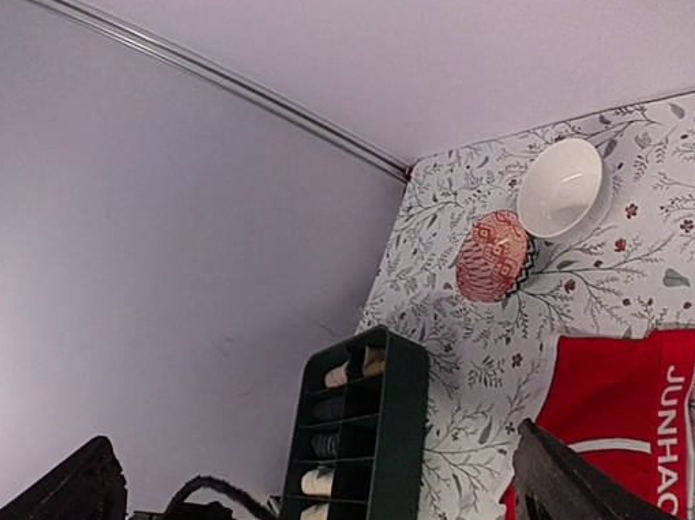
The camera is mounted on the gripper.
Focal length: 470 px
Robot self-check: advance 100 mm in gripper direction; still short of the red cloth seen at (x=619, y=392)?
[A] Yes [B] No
[A] Yes
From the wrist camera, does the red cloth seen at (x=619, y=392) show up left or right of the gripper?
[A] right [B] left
[A] right
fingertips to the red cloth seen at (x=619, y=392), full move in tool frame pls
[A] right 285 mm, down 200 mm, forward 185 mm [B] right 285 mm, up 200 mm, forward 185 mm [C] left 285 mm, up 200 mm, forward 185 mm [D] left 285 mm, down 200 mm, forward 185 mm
[A] right 285 mm, down 200 mm, forward 185 mm
